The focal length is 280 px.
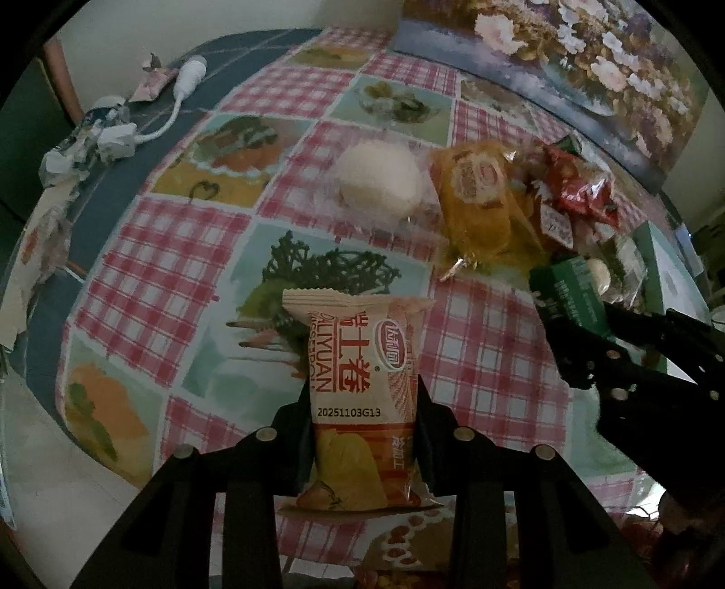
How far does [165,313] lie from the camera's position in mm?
141

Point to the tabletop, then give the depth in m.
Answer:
(172, 271), 0.151 m

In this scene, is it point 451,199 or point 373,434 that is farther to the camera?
point 451,199

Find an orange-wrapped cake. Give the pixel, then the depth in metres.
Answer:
(480, 199), 0.139 metres

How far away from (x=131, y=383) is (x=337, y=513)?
0.465 feet

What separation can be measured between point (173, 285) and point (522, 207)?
27.1cm

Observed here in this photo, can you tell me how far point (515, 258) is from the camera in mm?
150

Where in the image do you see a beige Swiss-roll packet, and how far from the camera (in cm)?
(360,385), 8.9 cm

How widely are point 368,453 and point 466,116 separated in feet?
1.056

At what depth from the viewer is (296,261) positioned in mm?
161

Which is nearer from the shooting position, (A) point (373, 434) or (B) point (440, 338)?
(A) point (373, 434)

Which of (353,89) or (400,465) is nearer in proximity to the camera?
(400,465)

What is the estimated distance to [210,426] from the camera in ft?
0.403

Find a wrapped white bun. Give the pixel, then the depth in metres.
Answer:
(378, 179), 0.141 metres

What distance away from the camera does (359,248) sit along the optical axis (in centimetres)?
16.7

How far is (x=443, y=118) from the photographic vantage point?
0.746 ft

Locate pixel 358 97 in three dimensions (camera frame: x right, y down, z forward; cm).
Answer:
(-0.2, -22.2, 22.7)

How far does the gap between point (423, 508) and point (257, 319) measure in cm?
12.4

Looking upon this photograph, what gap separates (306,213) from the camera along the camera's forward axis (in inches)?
6.79

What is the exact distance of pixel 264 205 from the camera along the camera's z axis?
172 mm

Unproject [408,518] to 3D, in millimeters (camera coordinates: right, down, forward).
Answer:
(25, 107, 113)
